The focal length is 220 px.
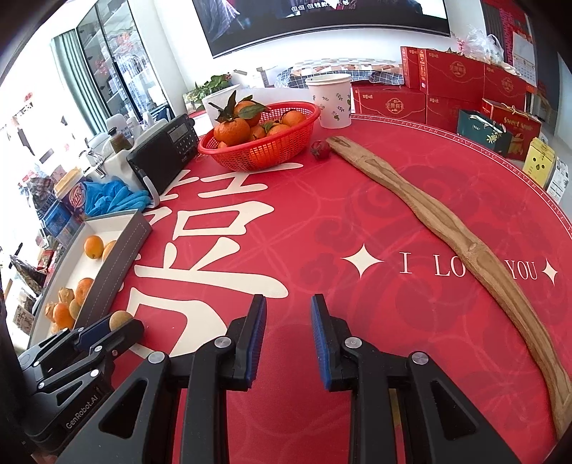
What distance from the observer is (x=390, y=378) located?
6.2 cm

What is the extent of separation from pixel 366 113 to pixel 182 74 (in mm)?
1720

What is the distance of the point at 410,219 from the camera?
16.4 cm

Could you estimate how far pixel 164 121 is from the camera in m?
0.322

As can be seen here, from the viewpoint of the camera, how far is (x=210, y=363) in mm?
63

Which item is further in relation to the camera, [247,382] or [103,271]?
[103,271]

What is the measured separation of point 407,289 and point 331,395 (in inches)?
3.21

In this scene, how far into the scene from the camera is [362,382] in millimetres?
55

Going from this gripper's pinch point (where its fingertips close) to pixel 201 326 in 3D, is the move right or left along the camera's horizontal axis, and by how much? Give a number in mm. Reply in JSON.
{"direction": "left", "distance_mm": 65}

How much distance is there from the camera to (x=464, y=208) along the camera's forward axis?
0.155 metres

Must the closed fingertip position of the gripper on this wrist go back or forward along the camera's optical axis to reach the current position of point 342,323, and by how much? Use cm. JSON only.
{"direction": "back", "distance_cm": 3.8}

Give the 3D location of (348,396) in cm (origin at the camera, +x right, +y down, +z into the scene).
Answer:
(3.3, 8.4, 9.7)

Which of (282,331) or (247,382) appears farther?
(282,331)

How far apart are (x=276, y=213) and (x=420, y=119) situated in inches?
50.86

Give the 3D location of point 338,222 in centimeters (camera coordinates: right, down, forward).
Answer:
(4.2, -1.8, 18.1)

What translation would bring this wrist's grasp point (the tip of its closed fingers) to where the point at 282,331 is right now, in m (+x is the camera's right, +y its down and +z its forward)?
(-0.005, 0.019, 0.004)

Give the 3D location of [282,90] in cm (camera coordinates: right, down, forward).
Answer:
(-1.1, -28.5, 33.7)

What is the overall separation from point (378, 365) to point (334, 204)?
15.5 cm

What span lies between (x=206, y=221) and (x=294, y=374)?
178 millimetres

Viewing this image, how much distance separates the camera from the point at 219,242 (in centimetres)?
19.9

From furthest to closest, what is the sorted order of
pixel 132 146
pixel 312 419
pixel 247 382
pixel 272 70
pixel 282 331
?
pixel 272 70
pixel 132 146
pixel 282 331
pixel 312 419
pixel 247 382

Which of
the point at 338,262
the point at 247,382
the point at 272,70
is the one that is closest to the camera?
the point at 247,382

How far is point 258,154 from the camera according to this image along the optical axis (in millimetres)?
231

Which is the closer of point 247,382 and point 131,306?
point 247,382

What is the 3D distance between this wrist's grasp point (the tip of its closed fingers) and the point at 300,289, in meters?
0.022

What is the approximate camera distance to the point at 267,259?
0.567ft

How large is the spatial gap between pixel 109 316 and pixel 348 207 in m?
0.239
